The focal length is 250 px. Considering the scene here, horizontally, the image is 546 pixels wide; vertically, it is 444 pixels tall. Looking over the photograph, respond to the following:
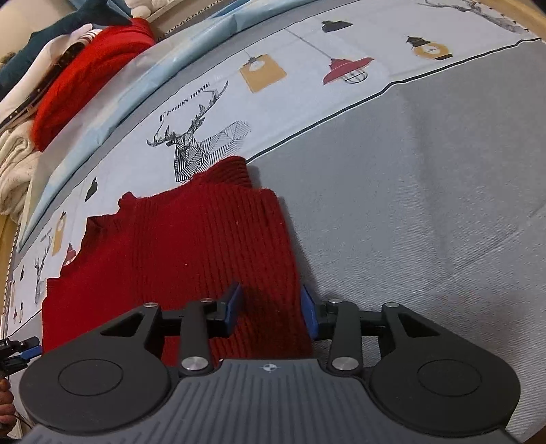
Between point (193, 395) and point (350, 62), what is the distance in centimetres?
37.8

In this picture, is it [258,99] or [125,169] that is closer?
[258,99]

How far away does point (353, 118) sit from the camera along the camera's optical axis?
243 mm

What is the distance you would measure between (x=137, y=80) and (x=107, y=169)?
1.142 feet

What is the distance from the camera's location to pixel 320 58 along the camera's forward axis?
1.025ft

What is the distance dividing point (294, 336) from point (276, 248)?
5.9cm

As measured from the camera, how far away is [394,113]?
223 mm

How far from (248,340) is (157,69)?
0.726m

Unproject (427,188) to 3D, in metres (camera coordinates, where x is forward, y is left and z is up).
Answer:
(0.182, -0.129, 0.035)

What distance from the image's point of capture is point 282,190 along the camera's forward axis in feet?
0.803

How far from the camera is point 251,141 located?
0.964 ft

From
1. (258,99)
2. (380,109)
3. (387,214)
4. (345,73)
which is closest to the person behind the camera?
(387,214)

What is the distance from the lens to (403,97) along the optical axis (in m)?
0.226

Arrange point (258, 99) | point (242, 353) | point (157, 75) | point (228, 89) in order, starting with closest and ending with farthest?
1. point (242, 353)
2. point (258, 99)
3. point (228, 89)
4. point (157, 75)

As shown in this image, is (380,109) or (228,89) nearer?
(380,109)

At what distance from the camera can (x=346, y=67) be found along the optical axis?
28.2cm

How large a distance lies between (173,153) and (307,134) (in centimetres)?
21.6

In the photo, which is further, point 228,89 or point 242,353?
point 228,89

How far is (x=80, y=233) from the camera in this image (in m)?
0.430

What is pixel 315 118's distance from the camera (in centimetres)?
26.6

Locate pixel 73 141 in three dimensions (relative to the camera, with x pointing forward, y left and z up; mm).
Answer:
(670, 704, 313)

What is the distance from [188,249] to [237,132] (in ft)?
0.629

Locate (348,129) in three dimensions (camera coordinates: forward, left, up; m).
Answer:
(0.240, -0.080, 0.103)
